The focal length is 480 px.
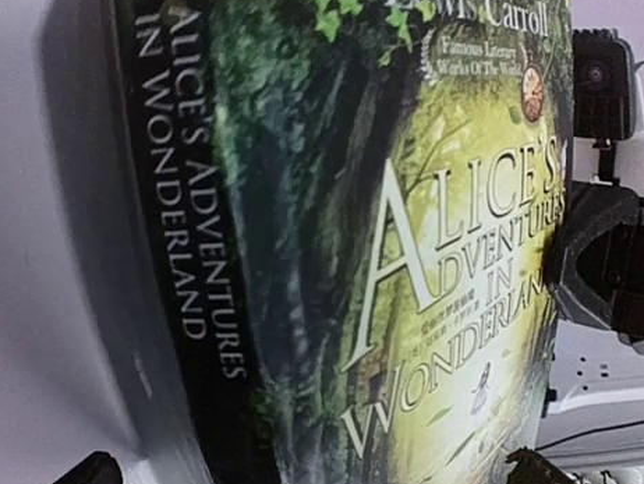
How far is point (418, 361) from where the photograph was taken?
0.342 feet

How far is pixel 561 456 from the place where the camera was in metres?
0.68

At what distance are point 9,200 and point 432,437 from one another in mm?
207

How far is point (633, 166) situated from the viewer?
20.5 cm

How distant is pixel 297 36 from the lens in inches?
2.61

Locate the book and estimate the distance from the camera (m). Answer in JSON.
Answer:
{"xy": [346, 264], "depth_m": 0.082}

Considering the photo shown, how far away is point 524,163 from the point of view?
0.13 m

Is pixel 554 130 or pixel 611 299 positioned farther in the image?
pixel 611 299

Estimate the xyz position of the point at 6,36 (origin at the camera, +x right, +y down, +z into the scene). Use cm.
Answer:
(-16.4, -10.6, 19.3)

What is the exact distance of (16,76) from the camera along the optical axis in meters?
0.20

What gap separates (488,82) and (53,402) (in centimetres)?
22.2

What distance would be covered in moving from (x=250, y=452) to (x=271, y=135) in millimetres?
55

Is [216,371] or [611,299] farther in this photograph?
[611,299]

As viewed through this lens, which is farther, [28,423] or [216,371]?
[28,423]

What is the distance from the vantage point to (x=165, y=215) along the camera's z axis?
0.223 ft

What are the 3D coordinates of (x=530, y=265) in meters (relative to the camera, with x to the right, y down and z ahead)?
(0.067, 0.008, 0.142)

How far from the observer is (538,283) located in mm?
151
